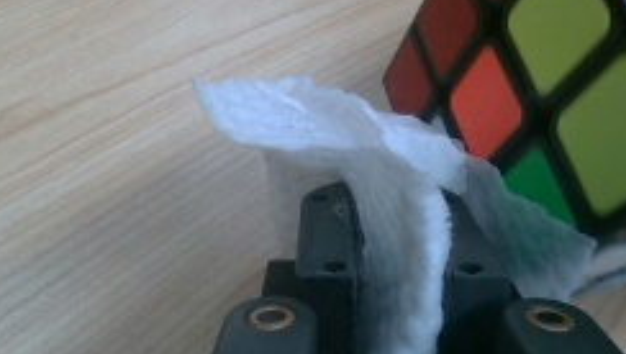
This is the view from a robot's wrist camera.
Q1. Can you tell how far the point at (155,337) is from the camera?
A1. It's about 12.4 cm away.

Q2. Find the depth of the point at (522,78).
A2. The point at (522,78) sits about 8.5 cm away.

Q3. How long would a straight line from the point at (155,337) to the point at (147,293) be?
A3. Around 1.0 cm, point to point.

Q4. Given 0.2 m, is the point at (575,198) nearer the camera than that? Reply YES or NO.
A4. YES.

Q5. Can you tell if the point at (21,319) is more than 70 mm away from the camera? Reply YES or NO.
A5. YES.

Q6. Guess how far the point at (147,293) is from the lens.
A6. The point at (147,293) sits about 12.8 cm away.

